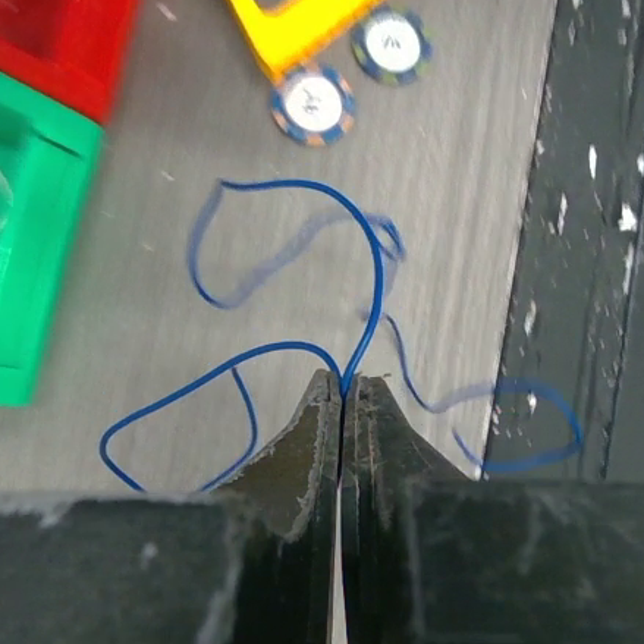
Would a gripper starting at the right edge of the image have more or less risk of hitting the red tray at column 33, row 12 than one at the left edge?
A) more
B) less
Answer: B) less
If the camera pans steadily, which direction, right or left, keeps the red tray at column 33, row 12 in view the longest?
A) left
B) right
Answer: A) left
